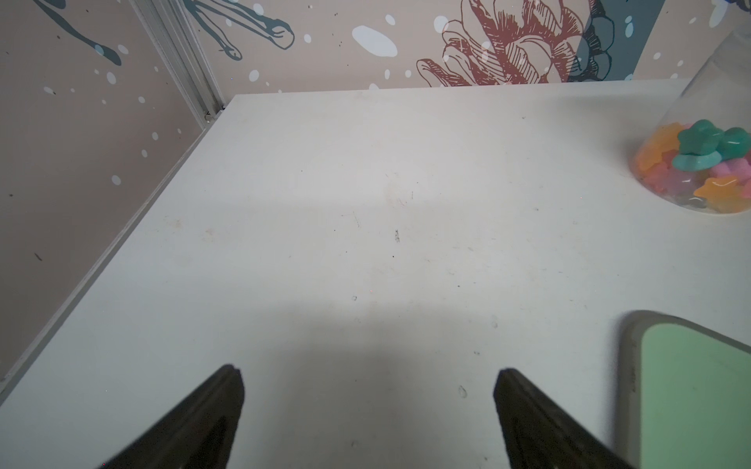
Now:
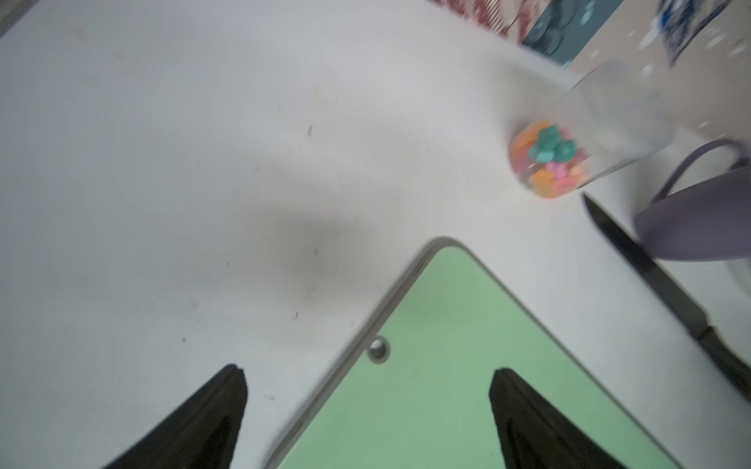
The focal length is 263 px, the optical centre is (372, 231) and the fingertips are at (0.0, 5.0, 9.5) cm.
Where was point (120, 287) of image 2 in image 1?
out of view
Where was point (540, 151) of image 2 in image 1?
[696, 156]
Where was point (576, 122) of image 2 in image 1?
[732, 107]
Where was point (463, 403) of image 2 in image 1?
out of view
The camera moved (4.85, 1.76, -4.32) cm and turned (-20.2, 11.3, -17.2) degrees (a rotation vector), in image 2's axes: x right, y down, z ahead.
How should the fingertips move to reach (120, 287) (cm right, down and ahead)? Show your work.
Same point in image 1: out of view, so can't triangulate
Depth by eye ≈ 17.7 cm
Right of the camera ≈ -17.0 cm
Down from the camera ≈ 3.6 cm
Offset = (right, down, depth) − fingertips = (-17.0, 3.6, 17.7) − (0.0, 5.0, 9.5) = (-17.0, -1.4, 8.2) cm
Between the fingers? no
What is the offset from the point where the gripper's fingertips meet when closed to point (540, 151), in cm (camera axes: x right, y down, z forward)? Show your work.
Same point in image 1: (696, 156)
Lens distortion: small
With the camera's turn undone = (696, 156) rotated by (20.2, -11.3, 17.2) degrees = (630, 159)
Shift in x = 630 − 540 = 90 px
Pixels from centre = 630 − 372 = 258 px
Depth = (focal length × move right − pixels from centre × move ahead) ÷ shift = (263 × 4.85 − 258 × (-4.32)) ÷ 90 = (1275.55 − (-1114.56)) ÷ 90 = 2390.11 ÷ 90 = 26.6 cm
Right of the camera ≈ 17.0 cm
Down from the camera ≈ -7.6 cm
Offset = (right, down, depth) − fingertips = (17.0, -7.6, 26.6) − (0.0, 5.0, 9.5) = (17.0, -12.6, 17.1) cm
Between the fingers? no
